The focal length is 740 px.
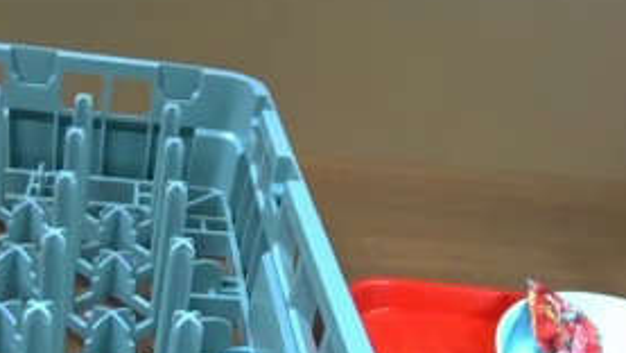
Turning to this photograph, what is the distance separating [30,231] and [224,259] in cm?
12.2

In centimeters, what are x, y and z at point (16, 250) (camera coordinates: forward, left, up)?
(37.0, 15.5, -3.8)

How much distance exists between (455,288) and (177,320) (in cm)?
25.2

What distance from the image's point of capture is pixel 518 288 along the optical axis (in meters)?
0.518

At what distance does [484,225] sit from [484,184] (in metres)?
0.081

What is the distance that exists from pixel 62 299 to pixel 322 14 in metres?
0.374

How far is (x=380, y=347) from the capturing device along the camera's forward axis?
0.413m

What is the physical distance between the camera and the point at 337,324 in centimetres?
26.0

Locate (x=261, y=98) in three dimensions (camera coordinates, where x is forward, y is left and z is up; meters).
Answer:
(0.467, 0.034, 0.049)

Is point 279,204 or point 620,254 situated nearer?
point 279,204

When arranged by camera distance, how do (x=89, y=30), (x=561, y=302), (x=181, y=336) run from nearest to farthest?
1. (x=181, y=336)
2. (x=561, y=302)
3. (x=89, y=30)

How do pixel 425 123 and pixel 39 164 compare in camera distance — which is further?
pixel 425 123

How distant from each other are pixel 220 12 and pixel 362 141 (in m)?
0.173

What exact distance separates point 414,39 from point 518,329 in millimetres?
287

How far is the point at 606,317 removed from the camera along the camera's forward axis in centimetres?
47.0

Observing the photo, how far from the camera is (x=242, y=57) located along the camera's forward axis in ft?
1.991

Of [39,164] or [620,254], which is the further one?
[620,254]

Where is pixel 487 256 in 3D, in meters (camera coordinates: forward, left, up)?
(0.551, -0.127, -0.060)

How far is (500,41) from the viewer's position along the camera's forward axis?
65.3 centimetres

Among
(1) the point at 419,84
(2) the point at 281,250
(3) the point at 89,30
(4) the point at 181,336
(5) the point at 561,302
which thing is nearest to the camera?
(4) the point at 181,336

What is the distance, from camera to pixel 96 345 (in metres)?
0.335

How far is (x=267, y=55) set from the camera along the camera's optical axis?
0.612 metres

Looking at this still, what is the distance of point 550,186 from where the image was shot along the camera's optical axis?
2.288ft
